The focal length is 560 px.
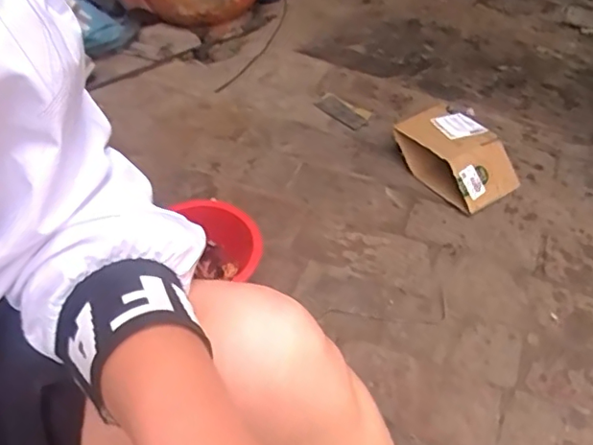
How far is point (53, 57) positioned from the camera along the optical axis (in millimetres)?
291

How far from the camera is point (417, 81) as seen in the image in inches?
53.28

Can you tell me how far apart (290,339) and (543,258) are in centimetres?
77.1

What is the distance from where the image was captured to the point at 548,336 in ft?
2.80

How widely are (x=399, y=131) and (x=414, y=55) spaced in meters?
0.41

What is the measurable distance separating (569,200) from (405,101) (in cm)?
43.3

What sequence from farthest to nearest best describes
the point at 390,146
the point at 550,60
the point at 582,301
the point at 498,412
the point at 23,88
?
1. the point at 550,60
2. the point at 390,146
3. the point at 582,301
4. the point at 498,412
5. the point at 23,88

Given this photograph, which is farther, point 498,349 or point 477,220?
point 477,220

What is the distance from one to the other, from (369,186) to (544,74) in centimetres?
57.0

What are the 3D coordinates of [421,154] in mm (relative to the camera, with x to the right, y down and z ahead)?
(243, -131, 1084)

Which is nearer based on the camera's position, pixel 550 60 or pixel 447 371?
pixel 447 371

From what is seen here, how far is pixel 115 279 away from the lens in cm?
29.6

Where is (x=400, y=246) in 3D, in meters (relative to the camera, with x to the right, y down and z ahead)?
(0.185, 0.044, 0.996)

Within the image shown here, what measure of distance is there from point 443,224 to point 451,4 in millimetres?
795

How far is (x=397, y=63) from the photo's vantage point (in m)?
1.41

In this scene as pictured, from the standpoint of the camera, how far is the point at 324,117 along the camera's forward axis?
1.27 m

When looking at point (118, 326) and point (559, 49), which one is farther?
point (559, 49)

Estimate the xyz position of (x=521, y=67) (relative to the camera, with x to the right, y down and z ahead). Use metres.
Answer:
(0.543, -0.374, 1.350)

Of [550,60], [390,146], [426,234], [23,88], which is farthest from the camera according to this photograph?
[550,60]

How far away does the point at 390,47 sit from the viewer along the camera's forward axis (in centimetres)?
147.0

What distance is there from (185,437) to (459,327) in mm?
715

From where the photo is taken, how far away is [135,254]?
310 millimetres

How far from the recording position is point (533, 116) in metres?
1.24
